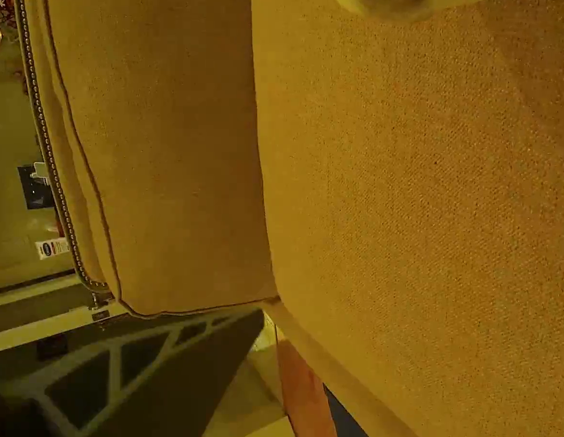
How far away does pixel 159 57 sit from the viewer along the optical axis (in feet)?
1.942

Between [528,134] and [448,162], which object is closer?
[528,134]

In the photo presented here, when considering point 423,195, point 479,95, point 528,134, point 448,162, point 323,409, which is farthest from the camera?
point 323,409

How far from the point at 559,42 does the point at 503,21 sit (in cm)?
3.7

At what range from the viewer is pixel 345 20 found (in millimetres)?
349

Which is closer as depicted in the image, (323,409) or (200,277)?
(200,277)

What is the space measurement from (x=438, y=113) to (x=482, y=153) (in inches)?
1.68

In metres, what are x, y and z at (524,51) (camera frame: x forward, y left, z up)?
(0.213, -0.121, 0.086)

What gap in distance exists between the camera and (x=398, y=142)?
1.072 feet

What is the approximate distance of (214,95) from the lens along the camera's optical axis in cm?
60.4

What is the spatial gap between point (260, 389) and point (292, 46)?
3.429 meters

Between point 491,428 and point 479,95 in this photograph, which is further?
point 491,428

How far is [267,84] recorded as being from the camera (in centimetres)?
50.5

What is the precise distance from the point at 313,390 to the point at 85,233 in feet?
7.425

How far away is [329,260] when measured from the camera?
480mm

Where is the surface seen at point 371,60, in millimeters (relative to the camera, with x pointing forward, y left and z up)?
(331, -61, 115)

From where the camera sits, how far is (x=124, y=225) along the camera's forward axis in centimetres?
71.4

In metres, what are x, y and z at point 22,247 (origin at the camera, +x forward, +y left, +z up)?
(2.229, 1.164, -0.134)

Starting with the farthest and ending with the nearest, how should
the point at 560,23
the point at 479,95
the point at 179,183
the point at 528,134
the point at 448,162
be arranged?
1. the point at 179,183
2. the point at 448,162
3. the point at 479,95
4. the point at 528,134
5. the point at 560,23

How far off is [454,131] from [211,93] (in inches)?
15.64

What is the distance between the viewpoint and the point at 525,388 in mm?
272

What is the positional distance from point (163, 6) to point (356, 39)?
323 mm

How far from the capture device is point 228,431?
3.276 meters
